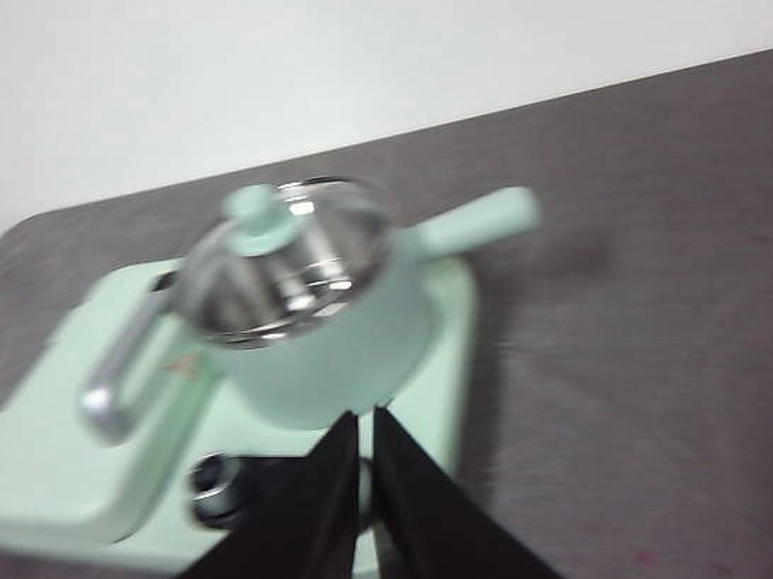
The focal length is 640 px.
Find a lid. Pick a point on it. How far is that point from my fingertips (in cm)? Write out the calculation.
Where the fingertips would meet: pixel (367, 431), depth: about 12.3 cm
Lid: pixel (296, 248), depth: about 39.6 cm
Ahead = object depth - fingertip depth = 39.6 - 12.3 = 27.3 cm
Right of the fingertips: about -4.2 cm
Down from the fingertips: about -4.8 cm
Distance = sqrt(ahead^2 + right^2 + down^2) = sqrt(27.3^2 + (-4.2)^2 + (-4.8)^2) = 28.0 cm
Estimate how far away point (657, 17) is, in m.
0.649
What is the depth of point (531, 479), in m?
0.388
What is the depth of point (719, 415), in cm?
37.6
